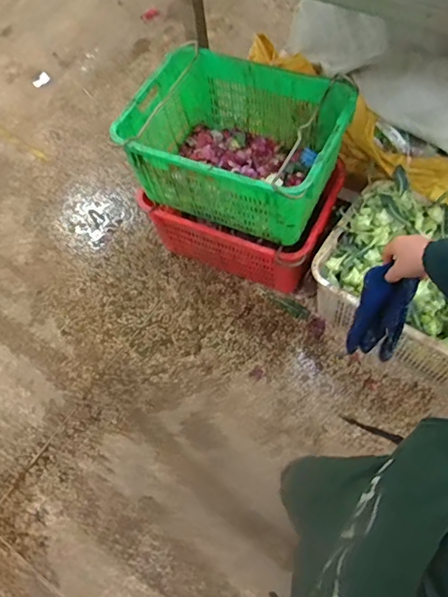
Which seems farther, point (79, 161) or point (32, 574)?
point (79, 161)

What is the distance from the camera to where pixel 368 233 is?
140.9cm

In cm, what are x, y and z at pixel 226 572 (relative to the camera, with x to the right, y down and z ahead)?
(0.7, 75.2, 130.9)

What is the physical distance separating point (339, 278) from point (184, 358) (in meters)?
0.556

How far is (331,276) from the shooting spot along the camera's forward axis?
1.383 meters

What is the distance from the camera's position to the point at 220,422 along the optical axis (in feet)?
4.819

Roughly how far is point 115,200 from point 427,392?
1.313m

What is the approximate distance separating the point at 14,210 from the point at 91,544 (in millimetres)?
1258

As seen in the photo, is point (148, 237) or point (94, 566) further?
point (148, 237)

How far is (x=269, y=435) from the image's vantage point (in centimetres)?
143.5

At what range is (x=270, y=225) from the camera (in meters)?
1.332

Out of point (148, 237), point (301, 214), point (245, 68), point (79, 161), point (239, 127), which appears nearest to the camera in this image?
point (301, 214)

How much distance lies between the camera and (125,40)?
2314mm

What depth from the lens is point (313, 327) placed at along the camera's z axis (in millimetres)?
1588

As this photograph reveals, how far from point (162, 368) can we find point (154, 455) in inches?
10.59

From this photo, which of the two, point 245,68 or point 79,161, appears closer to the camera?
point 245,68

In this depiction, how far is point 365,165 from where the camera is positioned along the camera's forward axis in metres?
1.625

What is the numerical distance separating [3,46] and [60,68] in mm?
308

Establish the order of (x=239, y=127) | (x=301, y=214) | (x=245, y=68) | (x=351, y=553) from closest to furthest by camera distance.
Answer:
(x=351, y=553)
(x=301, y=214)
(x=245, y=68)
(x=239, y=127)

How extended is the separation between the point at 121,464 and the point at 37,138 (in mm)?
1434

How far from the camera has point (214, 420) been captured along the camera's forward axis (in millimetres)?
1473

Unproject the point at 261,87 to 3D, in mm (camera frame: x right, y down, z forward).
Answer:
(112, -620, 1400)

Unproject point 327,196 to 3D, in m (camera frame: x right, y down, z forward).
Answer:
(0.329, -0.324, 1.514)
